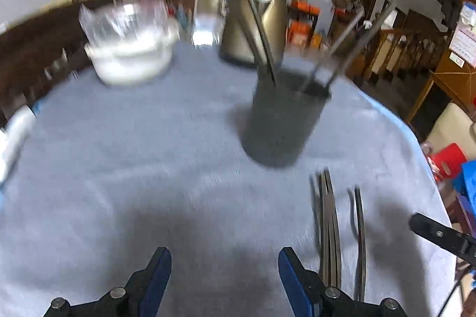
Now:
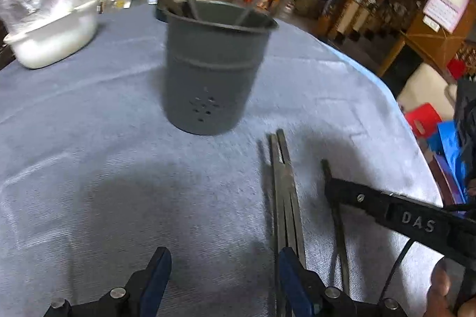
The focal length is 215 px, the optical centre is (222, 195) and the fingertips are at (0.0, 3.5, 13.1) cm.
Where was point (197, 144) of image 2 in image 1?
[268, 174]
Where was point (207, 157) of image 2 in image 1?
[275, 186]
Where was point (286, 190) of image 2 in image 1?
[330, 217]
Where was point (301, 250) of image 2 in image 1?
[338, 266]
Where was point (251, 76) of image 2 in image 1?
[311, 129]
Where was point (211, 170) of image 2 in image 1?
[277, 195]
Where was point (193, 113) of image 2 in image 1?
[268, 150]
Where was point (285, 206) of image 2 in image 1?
[329, 230]
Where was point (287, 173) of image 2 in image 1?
[331, 204]
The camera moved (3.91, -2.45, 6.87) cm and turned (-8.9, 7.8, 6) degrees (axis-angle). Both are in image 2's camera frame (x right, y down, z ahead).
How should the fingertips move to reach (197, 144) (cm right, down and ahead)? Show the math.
In image 1: (268, 174)
Lens distortion: small
Corrected for the turn = (268, 174) rotated by (8.9, -7.8, -6) degrees = (235, 137)
Parallax in x = 235 - 197 = 38 px
Pixels from centre = 235 - 222 = 13 px
Depth = (focal length * move right - pixels from centre * move ahead) / parallax = (215 * 3.91 - 13 * 6.87) / 38 = (840.65 - 89.31) / 38 = 751.34 / 38 = 19.8 cm
Right of the camera ≈ -2.3 cm
Down from the camera ≈ -4.9 cm
From the fingertips = (right, down, depth) - fingertips = (-2.3, -4.9, 19.8) - (0.0, 3.5, 13.1) = (-2.3, -8.4, 6.7) cm
Would closing now pinch that exact spot? no
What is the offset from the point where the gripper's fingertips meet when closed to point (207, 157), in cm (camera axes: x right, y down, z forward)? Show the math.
In image 1: (275, 186)
Lens distortion: small
Corrected for the turn = (275, 186) rotated by (8.9, -7.8, -6) degrees = (243, 149)
Parallax in x = 243 - 207 = 36 px
Pixels from centre = 243 - 222 = 21 px
Depth = (focal length * move right - pixels from centre * move ahead) / parallax = (215 * 3.91 - 21 * 6.87) / 36 = (840.65 - 144.27) / 36 = 696.38 / 36 = 19.3 cm
Right of the camera = (x - centre x) * depth / focal length = (207 - 222) * 19.3 / 215 = -1.3 cm
Down from the camera = (y - centre y) * depth / focal length = (157 - 195) * 19.3 / 215 = -3.4 cm
From the fingertips = (right, down, depth) - fingertips = (-1.3, -3.4, 19.3) - (0.0, 3.5, 13.1) = (-1.3, -6.9, 6.2) cm
Would closing now pinch that exact spot? no
